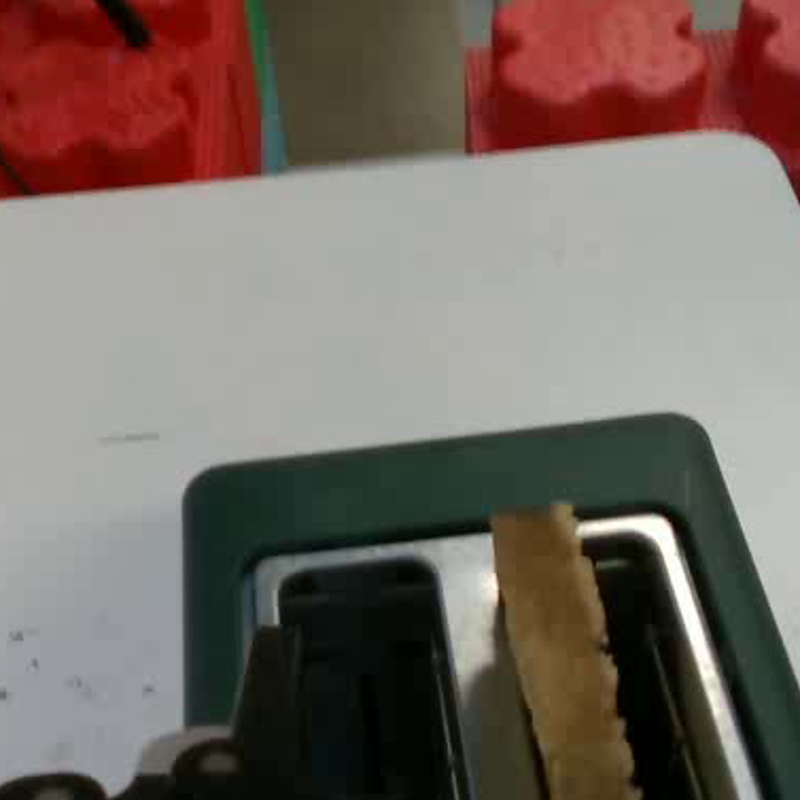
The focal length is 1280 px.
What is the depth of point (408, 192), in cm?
64.3
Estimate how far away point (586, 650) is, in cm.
20.9
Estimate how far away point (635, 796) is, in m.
0.20
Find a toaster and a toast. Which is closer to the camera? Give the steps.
Toaster: pixel (304, 506), depth ≈ 30.2 cm
Toast: pixel (576, 694), depth ≈ 20.4 cm
Depths: 20.4 < 30.2
Closer: toast
